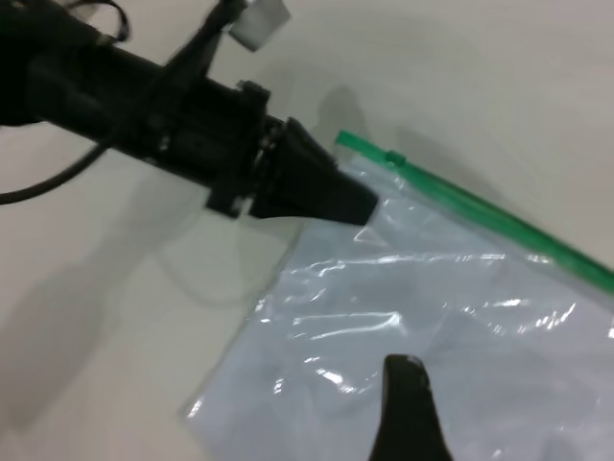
If you measured from the camera, would the point at (553, 334) or the point at (95, 408) be closer? Reply in plain English. -> Depth-wise, of the point at (553, 334) and the point at (95, 408), the nearer is the point at (553, 334).
For the point at (373, 366) and the point at (321, 91), which is farther from the camera? Reply in plain English. -> Checking the point at (373, 366) against the point at (321, 91), the farther from the camera turns out to be the point at (321, 91).
What distance separates the point at (301, 69) from the point at (321, 91)? Reply in plain English. -> The vector from the point at (301, 69) to the point at (321, 91) has a length of 3.1 centimeters.
Of the point at (587, 149) and the point at (301, 69), is the latter farther from the camera? -> Yes.
Length of the straight line joining the point at (373, 366) and the point at (95, 408)? Reply in plain English. -> Taking depth into account, the point at (373, 366) and the point at (95, 408) are 21.9 centimeters apart.
Distance of the point at (236, 136) from the lens? Reply in plain English. -> The point at (236, 136) lies at roughly 27.2 centimeters from the camera.
